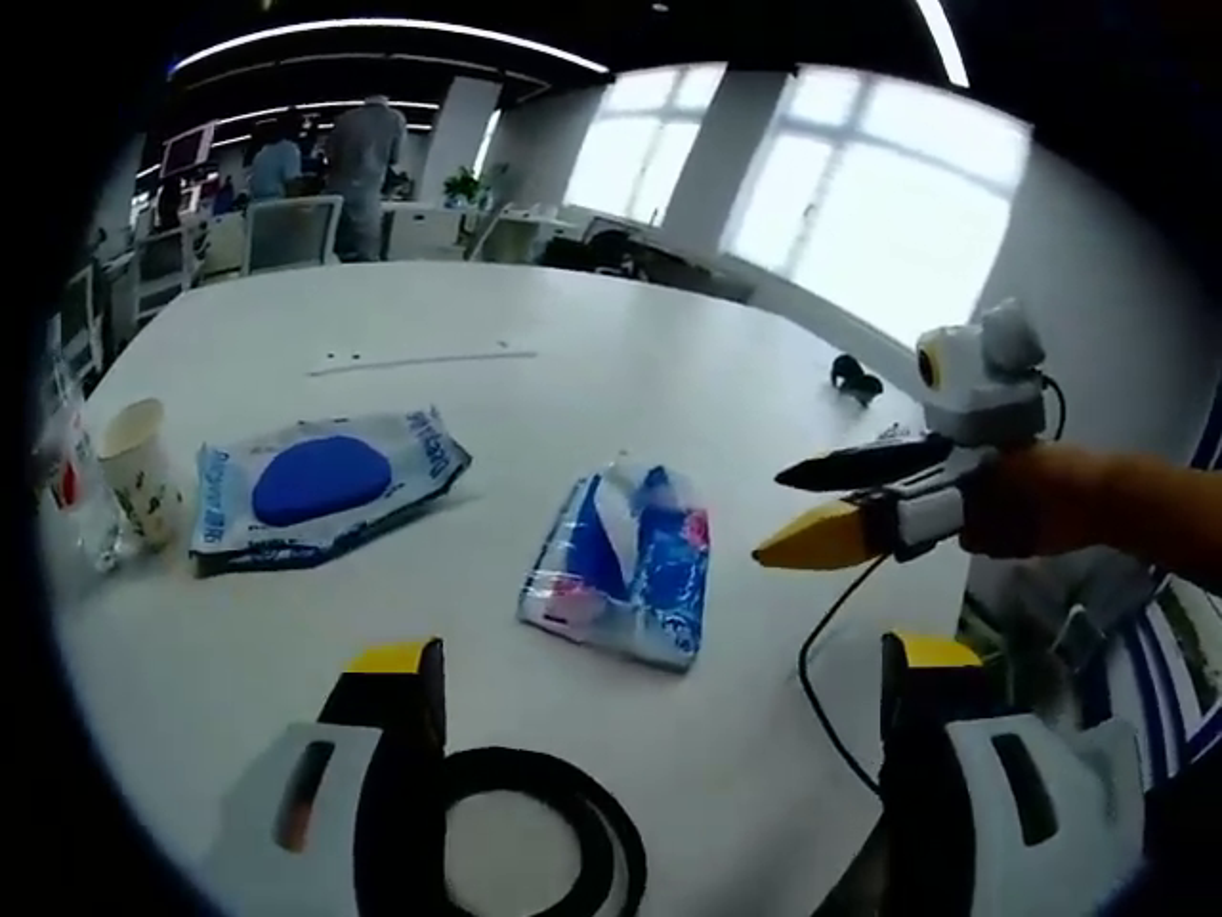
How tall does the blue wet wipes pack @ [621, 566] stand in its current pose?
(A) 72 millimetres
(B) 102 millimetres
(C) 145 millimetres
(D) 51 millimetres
(D)
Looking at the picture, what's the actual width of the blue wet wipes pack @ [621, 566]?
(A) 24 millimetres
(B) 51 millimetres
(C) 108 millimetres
(C)
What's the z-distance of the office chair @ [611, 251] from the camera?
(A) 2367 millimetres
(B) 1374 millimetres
(A)
